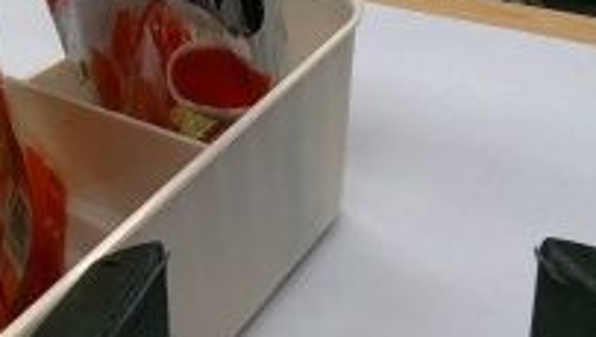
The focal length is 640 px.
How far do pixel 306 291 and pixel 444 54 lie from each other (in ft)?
0.625

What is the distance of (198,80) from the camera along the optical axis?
211mm

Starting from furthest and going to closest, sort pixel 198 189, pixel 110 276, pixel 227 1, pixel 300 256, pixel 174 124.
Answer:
pixel 300 256
pixel 174 124
pixel 227 1
pixel 198 189
pixel 110 276

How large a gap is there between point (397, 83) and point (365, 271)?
138 mm

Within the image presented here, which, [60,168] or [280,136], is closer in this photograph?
[280,136]

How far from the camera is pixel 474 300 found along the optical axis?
238 mm

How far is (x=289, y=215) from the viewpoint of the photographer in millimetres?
220

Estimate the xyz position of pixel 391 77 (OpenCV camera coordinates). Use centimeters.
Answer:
(5.2, -4.9, 35.9)

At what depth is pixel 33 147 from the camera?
0.896 feet

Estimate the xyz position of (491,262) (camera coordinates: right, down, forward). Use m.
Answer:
(0.077, 0.038, 0.252)

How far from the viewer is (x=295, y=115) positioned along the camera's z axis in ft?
0.643

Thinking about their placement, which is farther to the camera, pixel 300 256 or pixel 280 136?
pixel 300 256

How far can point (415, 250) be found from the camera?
0.259 meters

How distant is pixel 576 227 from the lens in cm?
26.4

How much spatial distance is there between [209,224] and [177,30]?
0.072 metres

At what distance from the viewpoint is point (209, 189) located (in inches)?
6.58

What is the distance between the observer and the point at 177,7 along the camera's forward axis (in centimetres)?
20.9

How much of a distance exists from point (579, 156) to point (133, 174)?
0.662ft

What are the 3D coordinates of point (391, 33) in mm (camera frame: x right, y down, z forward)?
(57, -81, 397)

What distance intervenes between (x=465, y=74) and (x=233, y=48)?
0.652 ft

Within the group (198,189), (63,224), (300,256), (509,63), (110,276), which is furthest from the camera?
(509,63)

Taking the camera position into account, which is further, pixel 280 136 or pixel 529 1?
pixel 529 1

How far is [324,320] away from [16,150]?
0.128 meters
